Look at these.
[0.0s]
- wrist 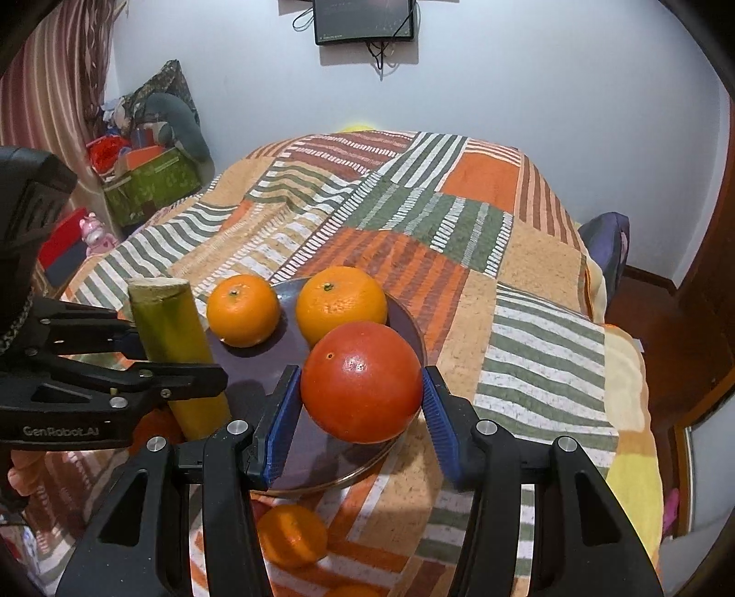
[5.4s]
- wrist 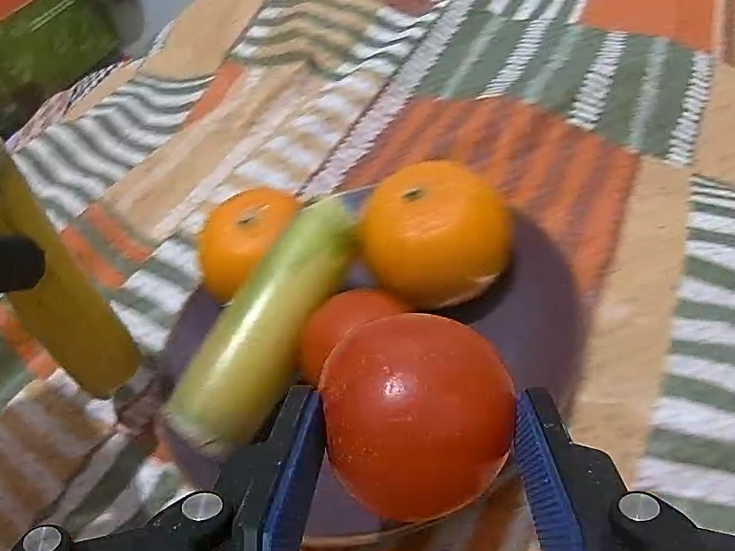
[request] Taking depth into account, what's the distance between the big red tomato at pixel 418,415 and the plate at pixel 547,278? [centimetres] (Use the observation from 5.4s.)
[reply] 14.3 cm
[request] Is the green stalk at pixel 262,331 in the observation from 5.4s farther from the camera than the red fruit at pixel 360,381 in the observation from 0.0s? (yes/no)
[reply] yes
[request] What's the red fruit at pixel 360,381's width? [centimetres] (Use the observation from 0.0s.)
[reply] 4.7 cm
